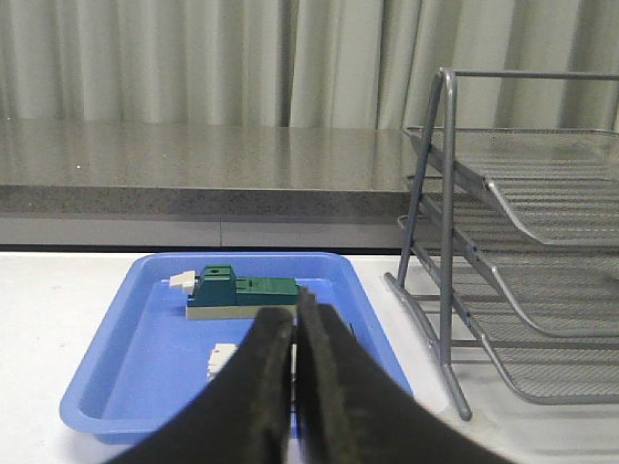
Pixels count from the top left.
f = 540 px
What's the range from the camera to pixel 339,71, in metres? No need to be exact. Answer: That's 1.28 metres.
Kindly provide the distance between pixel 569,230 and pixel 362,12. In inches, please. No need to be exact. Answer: Somewhere around 37 inches.
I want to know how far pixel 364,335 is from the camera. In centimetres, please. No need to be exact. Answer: It's roughly 52 centimetres from the lens.
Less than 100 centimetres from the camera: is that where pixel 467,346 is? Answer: Yes.
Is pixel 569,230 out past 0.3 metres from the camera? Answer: Yes.
